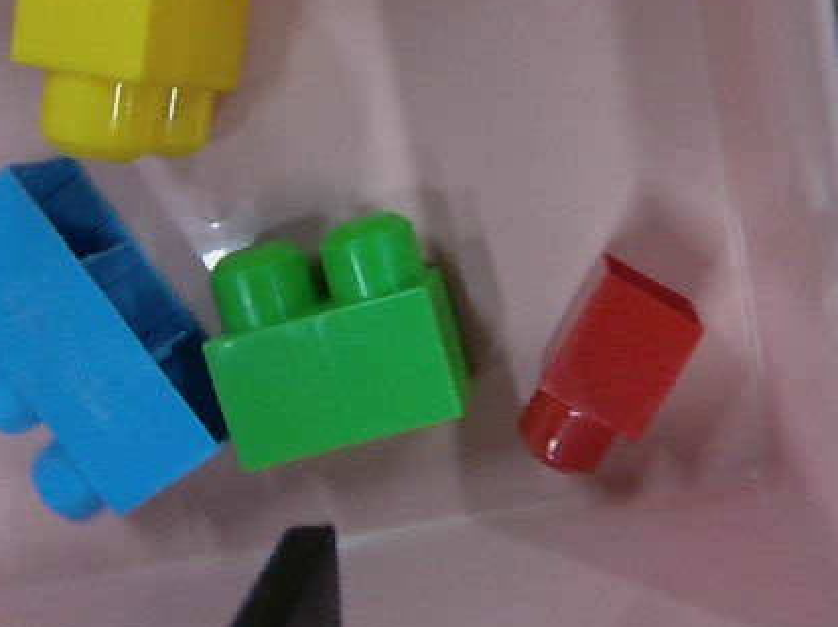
From the fingertips, the distance to the yellow block @ [132, 7] comes to 0.16 m.
In the gripper's forward direction, the gap from the tips to the green block @ [317, 374] measures 0.10 m.
The blue block @ [29, 266] is positioned to the gripper's left.
The red block @ [615, 368] lies roughly 0.10 m from the fingertips.
From the hand's current position, the green block @ [317, 374] is to the left.
The approach depth from the fingertips to the blue block @ [29, 266] is about 0.10 m.
